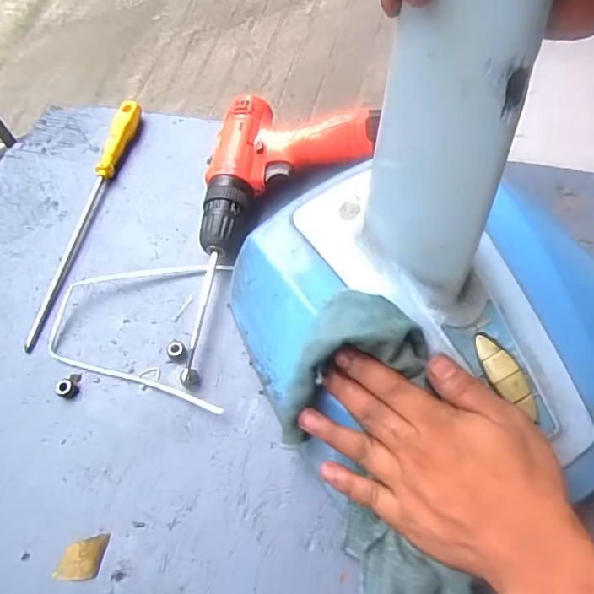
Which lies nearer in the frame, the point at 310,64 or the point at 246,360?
the point at 246,360

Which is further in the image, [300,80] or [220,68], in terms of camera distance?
[220,68]

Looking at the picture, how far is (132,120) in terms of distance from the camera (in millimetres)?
583

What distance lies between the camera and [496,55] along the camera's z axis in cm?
21.5

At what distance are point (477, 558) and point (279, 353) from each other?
0.645 feet

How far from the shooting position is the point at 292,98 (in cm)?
176.8

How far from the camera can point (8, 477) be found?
0.426 m

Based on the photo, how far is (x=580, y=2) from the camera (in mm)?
211

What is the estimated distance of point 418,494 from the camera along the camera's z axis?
333mm

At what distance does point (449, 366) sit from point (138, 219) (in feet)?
1.167

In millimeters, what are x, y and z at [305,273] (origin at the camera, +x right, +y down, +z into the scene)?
(6, -18, 412)

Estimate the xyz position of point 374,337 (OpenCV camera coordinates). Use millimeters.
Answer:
(52, 27, 350)

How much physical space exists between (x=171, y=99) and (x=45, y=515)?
2.106m

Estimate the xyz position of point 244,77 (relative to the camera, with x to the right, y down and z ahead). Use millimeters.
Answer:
(-223, -929, 2187)

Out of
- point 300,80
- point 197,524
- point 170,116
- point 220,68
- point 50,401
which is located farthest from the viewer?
point 220,68

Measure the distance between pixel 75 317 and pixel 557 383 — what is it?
0.420 metres

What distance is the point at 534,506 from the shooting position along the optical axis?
0.964 ft

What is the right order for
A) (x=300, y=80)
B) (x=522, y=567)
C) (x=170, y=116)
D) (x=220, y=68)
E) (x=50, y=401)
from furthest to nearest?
(x=220, y=68) → (x=300, y=80) → (x=170, y=116) → (x=50, y=401) → (x=522, y=567)

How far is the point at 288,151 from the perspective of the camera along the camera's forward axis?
1.699 ft

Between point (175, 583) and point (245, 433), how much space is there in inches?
4.68

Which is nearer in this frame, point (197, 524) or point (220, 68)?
point (197, 524)

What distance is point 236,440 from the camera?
428mm

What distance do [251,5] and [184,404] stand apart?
8.263 feet
